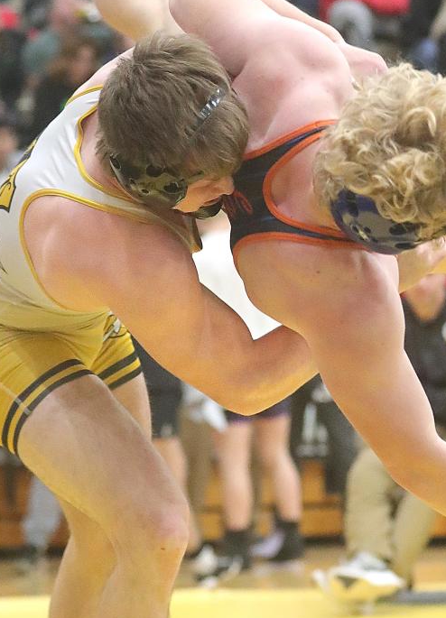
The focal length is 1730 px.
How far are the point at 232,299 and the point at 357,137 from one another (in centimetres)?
341

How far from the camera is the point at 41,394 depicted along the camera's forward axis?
3.11 metres

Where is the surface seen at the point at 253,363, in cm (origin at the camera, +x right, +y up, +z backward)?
(5, -9, -282)

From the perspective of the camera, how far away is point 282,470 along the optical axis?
7540mm

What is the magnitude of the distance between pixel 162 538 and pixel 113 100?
0.76 meters

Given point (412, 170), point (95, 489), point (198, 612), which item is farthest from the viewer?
point (198, 612)

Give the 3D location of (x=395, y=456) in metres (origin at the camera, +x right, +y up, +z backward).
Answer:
(0.28, -0.23, -2.75)

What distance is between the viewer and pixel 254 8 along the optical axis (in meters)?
3.01

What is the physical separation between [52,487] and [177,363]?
0.44 meters

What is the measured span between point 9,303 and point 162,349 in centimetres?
50

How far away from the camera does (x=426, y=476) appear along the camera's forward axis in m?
2.74

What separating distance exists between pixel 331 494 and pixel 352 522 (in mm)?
1653

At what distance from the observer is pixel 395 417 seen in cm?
271

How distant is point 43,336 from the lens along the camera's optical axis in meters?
3.24

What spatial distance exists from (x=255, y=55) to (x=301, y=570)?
4923 mm

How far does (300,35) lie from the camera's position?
292 centimetres

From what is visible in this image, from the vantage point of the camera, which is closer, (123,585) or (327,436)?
(123,585)

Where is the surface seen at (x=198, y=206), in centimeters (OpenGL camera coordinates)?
(-4, 17, -288)

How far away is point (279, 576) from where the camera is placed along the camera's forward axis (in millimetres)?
7413

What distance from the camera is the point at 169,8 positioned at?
321cm

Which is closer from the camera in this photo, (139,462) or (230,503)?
(139,462)

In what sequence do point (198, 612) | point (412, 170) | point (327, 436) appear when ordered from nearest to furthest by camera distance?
1. point (412, 170)
2. point (198, 612)
3. point (327, 436)

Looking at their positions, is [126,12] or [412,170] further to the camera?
[126,12]
